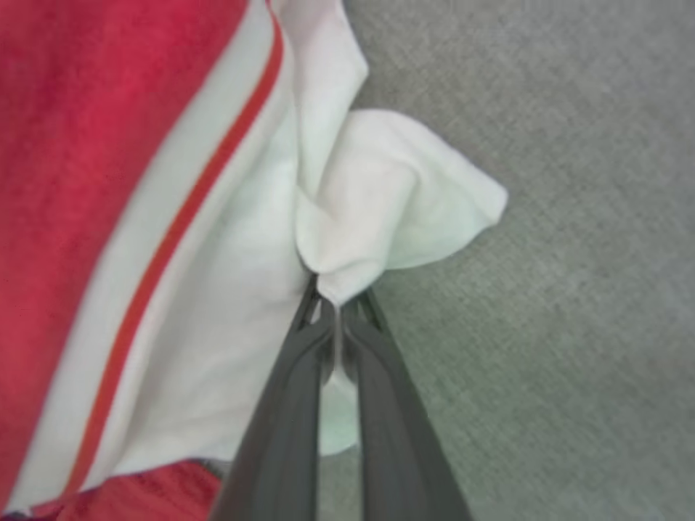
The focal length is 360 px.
[request] Please compute the straight-line distance between the surface at (x=319, y=62) and the surface at (x=579, y=198). Round it. Reply in plain English.
[reply] Best guess: 7 centimetres.
[request] Please compute the straight-line distance between the surface at (x=538, y=399) and the surface at (x=326, y=19). Round it. Reply in plain English.
[reply] Best guess: 12 centimetres.
[request] Please compute the straight-line distance between the surface at (x=621, y=178) and the surface at (x=454, y=278). Round it. Reply in plain English.
[reply] Best guess: 5 centimetres.
[request] distance from camera to the surface at (x=319, y=62)? Round it. Reply in plain English.
[reply] About 8 centimetres.
[request] How far does the surface at (x=439, y=178) lie from the point of view of this shot? Round it. Reply in plain English.
[reply] Maybe 9 centimetres.
[request] Distance from camera to the surface at (x=579, y=198): does it exceed 21 centimetres? (yes/no)
[reply] No.
[request] Estimate depth: the surface at (x=454, y=278). Round it. Reply in plain English.
[reply] Close to 10 centimetres.
[request] please estimate depth for the surface at (x=538, y=399)
Round it. Reply in plain English.
[reply] Somewhere near 10 centimetres.
